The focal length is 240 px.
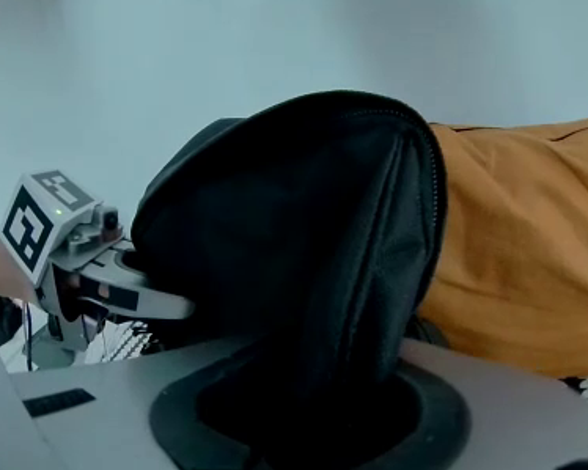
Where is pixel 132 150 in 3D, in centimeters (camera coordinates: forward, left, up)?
(87.8, 69.3, 34.4)

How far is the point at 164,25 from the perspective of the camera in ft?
1.84

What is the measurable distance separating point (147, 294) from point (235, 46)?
24.56 inches

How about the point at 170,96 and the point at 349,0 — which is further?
the point at 170,96

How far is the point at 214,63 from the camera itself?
1.807 ft

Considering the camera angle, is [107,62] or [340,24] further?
[107,62]

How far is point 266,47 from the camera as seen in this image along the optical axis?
466mm

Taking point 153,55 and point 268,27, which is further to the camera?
point 153,55

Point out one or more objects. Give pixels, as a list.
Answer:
- backpack (296, 230)

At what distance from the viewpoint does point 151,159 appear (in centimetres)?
84.0

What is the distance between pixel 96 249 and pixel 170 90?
0.70 metres

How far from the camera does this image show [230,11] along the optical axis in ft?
1.48

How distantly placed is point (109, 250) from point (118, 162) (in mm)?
1013

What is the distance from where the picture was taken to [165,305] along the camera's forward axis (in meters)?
0.19

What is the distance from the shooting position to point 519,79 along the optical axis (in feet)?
0.90

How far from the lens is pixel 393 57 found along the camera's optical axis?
36.1cm

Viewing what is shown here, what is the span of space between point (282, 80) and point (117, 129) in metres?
0.85

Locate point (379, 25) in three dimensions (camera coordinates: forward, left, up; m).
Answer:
(0.340, -0.162, 0.401)
